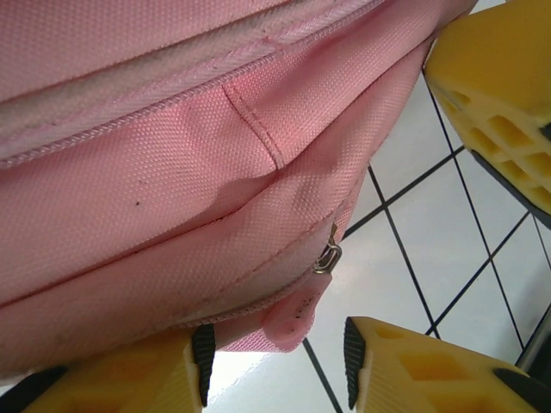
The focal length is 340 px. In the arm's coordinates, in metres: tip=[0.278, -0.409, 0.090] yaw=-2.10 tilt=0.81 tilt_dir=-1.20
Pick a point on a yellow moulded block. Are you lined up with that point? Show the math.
Yellow moulded block: pixel (492, 86)
Where the gripper would land if it went straight down: (186, 302)
Error right in the image ≈ 0.028 m
Error up in the image ≈ 0.059 m
Image right, in the arm's axes = (cos(yaw), sin(yaw)) = (cos(-2.10), sin(-2.10)) = (-0.505, -0.863)
Image up, in the arm's axes = (-sin(yaw), cos(yaw)) = (0.863, -0.505)
Move = error right * image right + error up * image up = 0.028 * (-0.505, -0.863) + 0.059 * (0.863, -0.505) = (0.037, -0.054) m
Target = tip + move = (0.278, -0.409) + (0.037, -0.054) = (0.315, -0.463) m
Length of the move = sqrt(0.037^2 + (-0.054)^2) = 0.065 m
Lined up (within 0.02 m)? 0.065 >= 0.02, so no
